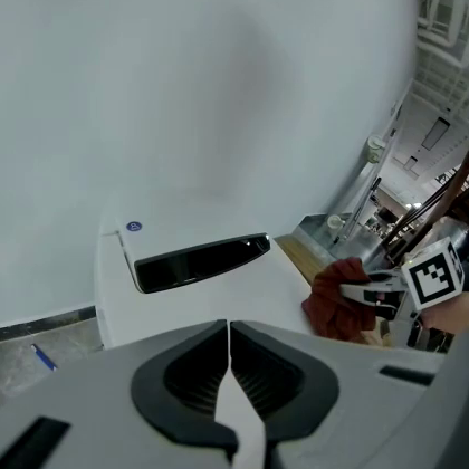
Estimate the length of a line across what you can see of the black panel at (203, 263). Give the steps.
True size ≈ 5.0 cm
Edges: (199, 245), (207, 278)
Apparent size = √((207 - 199)² + (278 - 245)²) = 34 px
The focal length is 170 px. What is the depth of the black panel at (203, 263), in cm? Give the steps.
Depth = focal length × true size / apparent size = 170 × 5.0 / 34 = 25.0 cm
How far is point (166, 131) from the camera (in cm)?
28.7
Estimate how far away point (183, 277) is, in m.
0.223
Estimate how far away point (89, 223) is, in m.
0.307
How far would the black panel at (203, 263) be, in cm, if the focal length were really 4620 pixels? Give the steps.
Depth = focal length × true size / apparent size = 4620 × 5.0 / 34 = 679.4 cm
